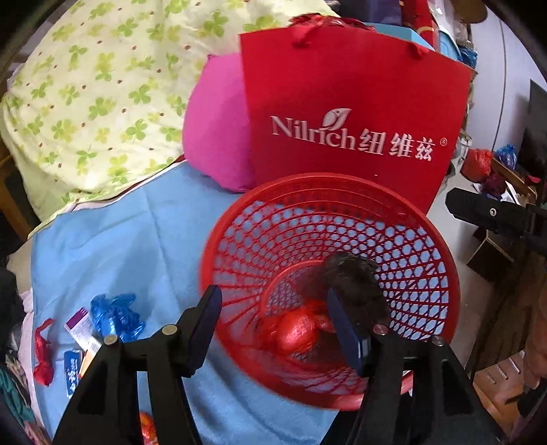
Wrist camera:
Tell me the distance from the viewpoint to the blue crumpled wrapper at pixel [117, 315].
21.7 centimeters
Tell me the distance from the viewpoint to the red crumpled wrapper at pixel [297, 330].
18.8 centimeters
Tell me the distance from the viewpoint to the surface at [381, 227].
24.5 centimeters
Tell me the distance from the viewpoint to the red paper bag printed Nilrich at pixel [355, 113].
21.5 centimeters
